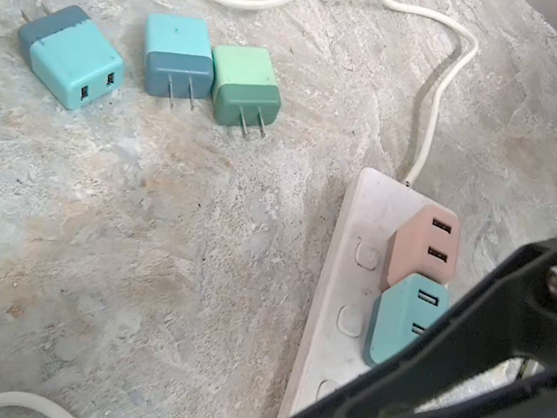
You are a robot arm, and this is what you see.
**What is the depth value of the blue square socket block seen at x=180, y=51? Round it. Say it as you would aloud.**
Thirteen inches.

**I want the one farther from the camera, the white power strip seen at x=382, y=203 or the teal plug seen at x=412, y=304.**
The white power strip.

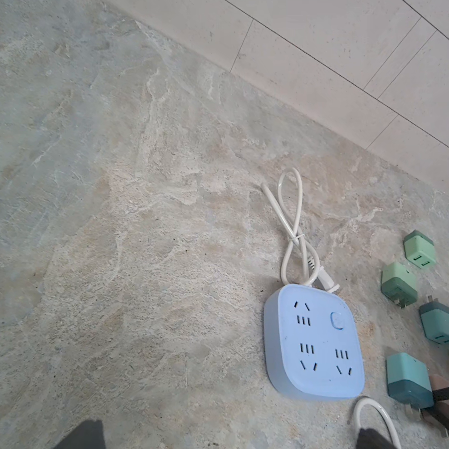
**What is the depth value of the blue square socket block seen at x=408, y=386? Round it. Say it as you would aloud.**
Thirteen inches.

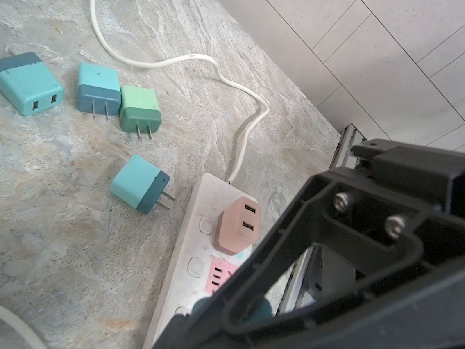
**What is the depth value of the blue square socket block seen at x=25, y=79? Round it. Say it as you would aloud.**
Ten inches.

